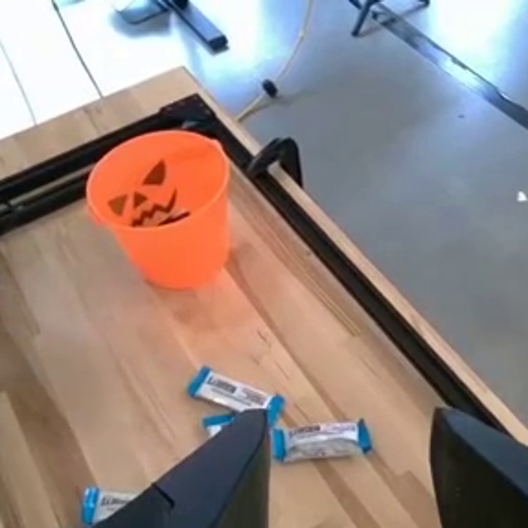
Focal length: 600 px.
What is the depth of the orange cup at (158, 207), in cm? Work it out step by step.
Real size ≈ 16.9 cm
Edges: (158, 131), (158, 284)
Size in the image = 284 − 131 = 153 px
Distance from the camera = focal length × real size / size in the image = 600 × 16.9 / 153 = 66.3 cm
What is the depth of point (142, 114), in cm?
85.0
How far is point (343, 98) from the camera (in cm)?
225.6
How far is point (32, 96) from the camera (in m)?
2.378
